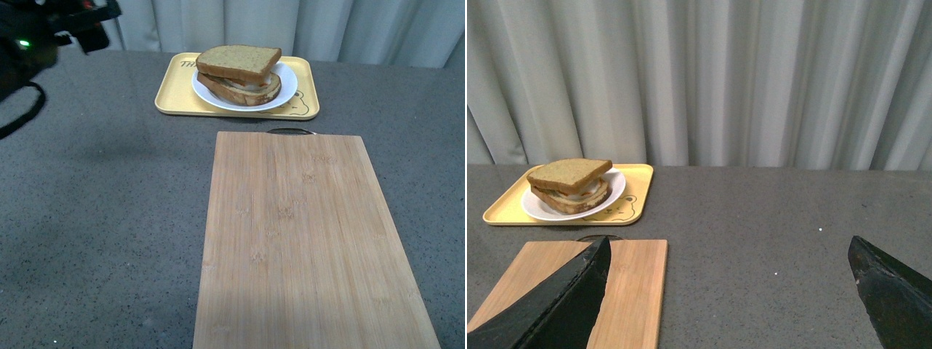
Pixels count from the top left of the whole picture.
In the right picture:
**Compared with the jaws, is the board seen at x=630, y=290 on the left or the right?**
left

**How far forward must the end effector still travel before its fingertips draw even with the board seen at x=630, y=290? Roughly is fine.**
7 inches

